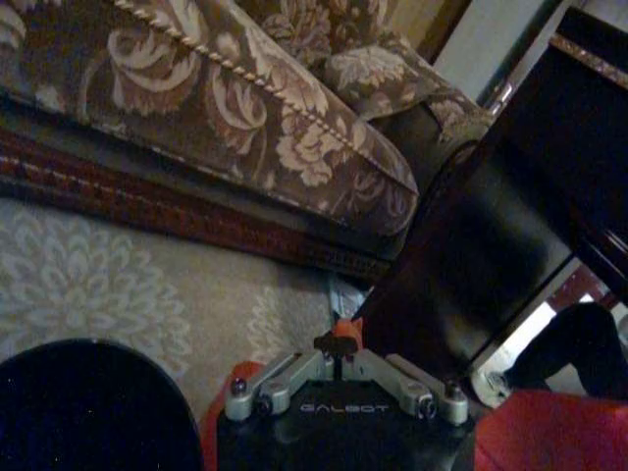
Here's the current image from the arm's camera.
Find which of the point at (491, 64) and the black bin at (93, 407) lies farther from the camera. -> point at (491, 64)
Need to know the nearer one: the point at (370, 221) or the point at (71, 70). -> point at (71, 70)
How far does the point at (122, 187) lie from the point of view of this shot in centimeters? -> 68.2
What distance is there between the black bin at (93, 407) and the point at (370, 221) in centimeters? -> 80.2
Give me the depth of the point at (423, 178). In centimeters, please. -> 117.3
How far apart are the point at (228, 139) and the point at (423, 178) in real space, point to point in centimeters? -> 77.6
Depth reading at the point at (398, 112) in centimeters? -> 118.5
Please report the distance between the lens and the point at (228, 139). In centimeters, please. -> 64.6
